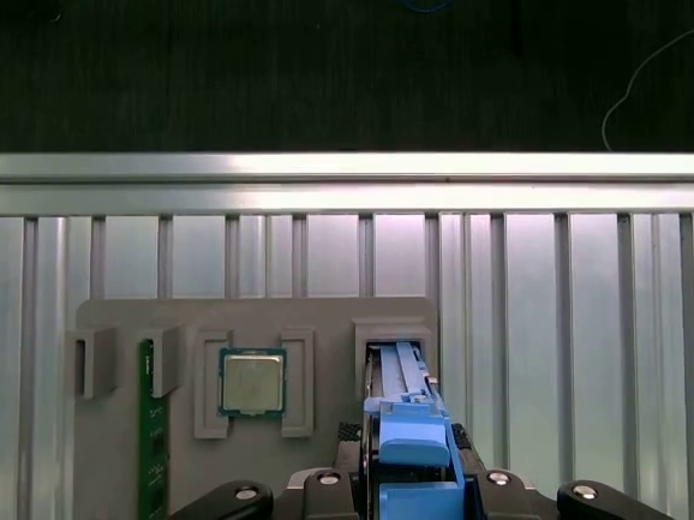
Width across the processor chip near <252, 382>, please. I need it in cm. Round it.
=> roughly 4 cm
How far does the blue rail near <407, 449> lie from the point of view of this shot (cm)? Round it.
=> Close to 12 cm.
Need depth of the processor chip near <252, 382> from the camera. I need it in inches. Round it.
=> I'd say 10 in.
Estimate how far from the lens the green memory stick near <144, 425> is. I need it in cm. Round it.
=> Roughly 25 cm from the viewpoint.
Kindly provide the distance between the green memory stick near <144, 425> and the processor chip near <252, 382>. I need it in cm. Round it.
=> Roughly 6 cm in a straight line.
